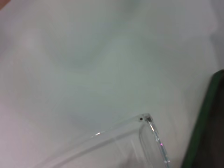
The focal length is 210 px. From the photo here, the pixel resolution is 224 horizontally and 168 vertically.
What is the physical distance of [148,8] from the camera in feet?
0.963

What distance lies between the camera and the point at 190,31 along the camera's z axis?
30.4 cm

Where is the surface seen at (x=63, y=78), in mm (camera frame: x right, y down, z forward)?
(-56, -7, 237)

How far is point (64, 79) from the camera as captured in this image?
0.777ft

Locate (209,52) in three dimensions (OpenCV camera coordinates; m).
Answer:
(0.136, -0.047, 0.304)

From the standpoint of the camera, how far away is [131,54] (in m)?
0.268

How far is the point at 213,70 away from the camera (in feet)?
0.976

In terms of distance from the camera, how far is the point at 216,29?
31.9 centimetres

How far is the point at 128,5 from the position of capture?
0.285 metres

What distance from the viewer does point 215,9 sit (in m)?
0.328

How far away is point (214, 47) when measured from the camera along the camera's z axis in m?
0.308

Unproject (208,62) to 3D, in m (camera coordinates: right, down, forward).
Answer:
(0.133, -0.031, 0.299)
